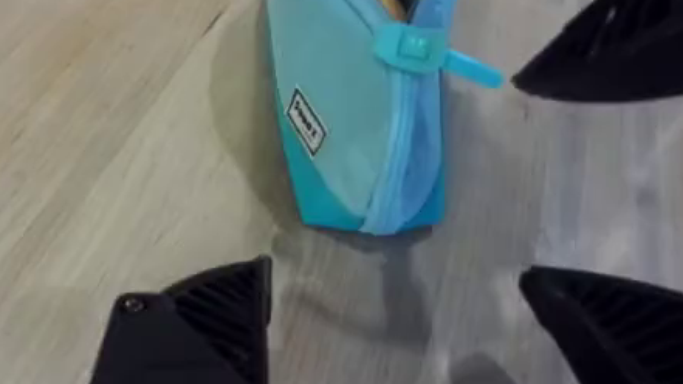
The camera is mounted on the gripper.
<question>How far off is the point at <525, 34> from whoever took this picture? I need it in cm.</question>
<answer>43.4 centimetres</answer>
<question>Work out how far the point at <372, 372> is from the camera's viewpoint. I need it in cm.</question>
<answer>25.5 centimetres</answer>
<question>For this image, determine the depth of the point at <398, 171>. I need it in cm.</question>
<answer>25.0 centimetres</answer>
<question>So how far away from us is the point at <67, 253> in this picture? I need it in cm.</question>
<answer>25.5 centimetres</answer>
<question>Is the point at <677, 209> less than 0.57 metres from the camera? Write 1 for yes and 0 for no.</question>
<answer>1</answer>
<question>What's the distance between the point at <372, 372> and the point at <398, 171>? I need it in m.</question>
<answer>0.092 metres</answer>
